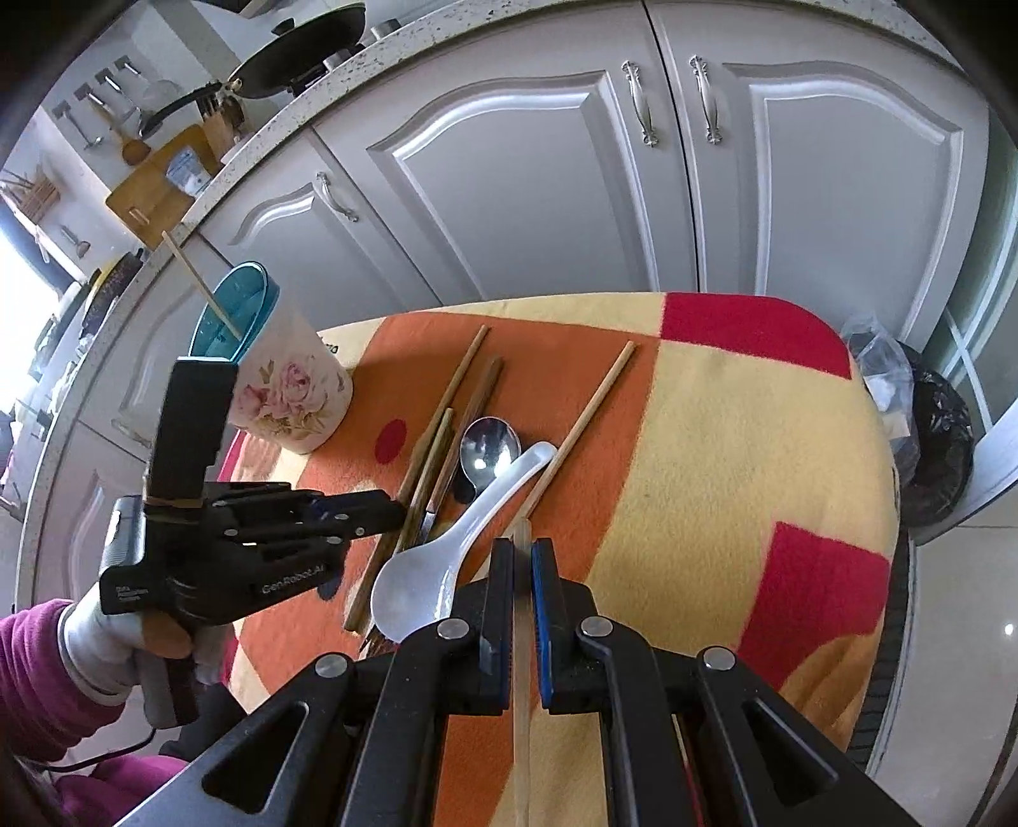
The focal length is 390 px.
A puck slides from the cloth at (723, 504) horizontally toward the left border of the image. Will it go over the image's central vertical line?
yes
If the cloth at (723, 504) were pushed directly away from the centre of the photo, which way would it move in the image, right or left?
right
